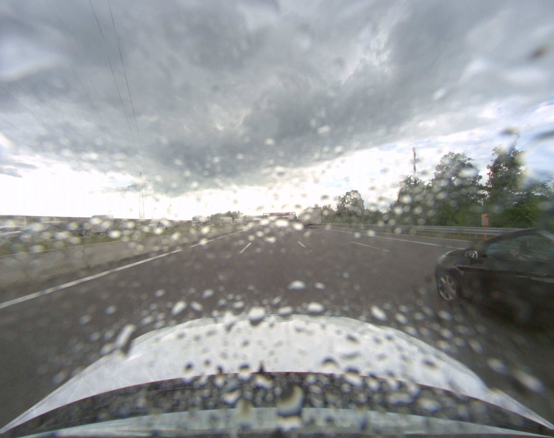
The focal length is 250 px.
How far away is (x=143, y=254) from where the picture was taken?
1216cm

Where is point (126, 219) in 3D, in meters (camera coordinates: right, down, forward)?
(-36.67, 0.23, 59.67)

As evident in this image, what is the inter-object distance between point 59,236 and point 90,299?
9981mm

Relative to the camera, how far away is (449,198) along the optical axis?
38173 mm

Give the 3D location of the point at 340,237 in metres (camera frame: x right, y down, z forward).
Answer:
(5.37, 1.60, 21.64)

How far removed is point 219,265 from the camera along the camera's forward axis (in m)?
8.73

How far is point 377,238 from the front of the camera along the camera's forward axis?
20.7 metres

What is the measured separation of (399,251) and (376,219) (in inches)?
1561

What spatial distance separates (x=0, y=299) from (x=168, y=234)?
34.9ft

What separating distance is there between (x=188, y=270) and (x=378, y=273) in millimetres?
5763

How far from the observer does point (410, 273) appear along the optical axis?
7017 mm

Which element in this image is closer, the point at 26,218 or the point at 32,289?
the point at 32,289

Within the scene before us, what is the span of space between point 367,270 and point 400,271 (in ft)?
2.76

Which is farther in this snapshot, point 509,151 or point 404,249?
point 509,151

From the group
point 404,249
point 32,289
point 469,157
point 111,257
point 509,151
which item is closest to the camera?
point 32,289

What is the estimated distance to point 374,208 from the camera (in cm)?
5424

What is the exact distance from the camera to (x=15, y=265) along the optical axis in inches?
244

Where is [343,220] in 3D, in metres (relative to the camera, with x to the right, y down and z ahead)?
(18.38, 0.56, 70.98)

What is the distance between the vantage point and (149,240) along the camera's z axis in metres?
13.2

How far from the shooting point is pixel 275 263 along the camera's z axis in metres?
8.96

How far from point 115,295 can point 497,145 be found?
41.8m

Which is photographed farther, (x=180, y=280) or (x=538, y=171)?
(x=538, y=171)

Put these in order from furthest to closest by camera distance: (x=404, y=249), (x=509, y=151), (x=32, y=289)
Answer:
1. (x=509, y=151)
2. (x=404, y=249)
3. (x=32, y=289)
